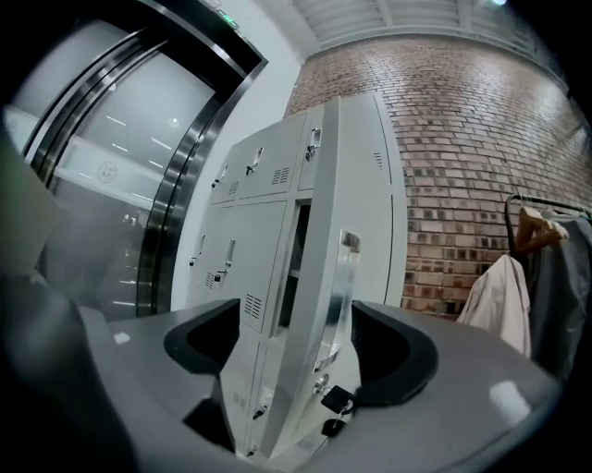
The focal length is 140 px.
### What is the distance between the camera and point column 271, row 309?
36.2 cm

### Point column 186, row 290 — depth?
63.9 cm

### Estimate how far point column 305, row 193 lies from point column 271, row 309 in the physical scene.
34.7 cm

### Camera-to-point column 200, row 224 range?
71.2 cm

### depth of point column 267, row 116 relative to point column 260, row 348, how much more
76.2 cm

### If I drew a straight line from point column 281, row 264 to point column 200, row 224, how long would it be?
62.3 cm

